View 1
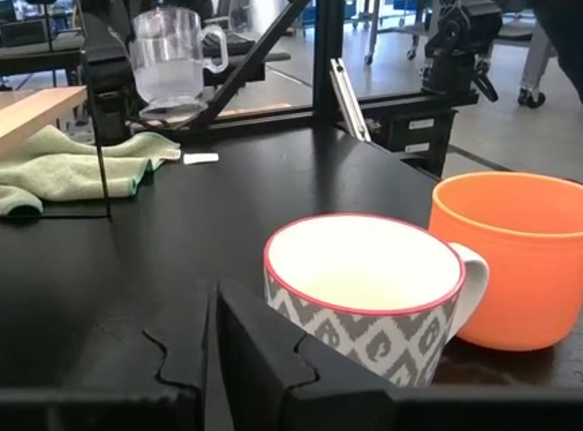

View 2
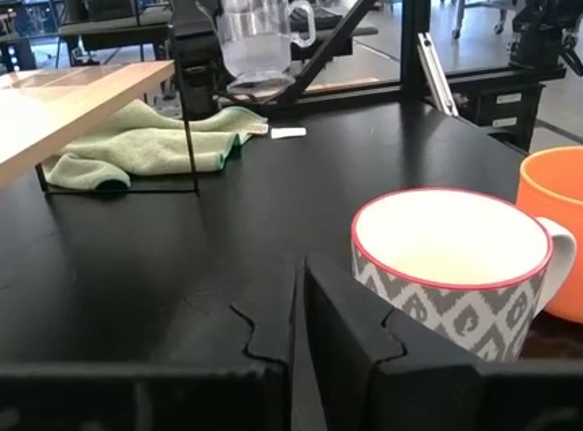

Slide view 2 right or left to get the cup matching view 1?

left

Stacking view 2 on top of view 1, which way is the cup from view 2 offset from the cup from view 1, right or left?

right

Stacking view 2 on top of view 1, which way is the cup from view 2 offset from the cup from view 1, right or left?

right

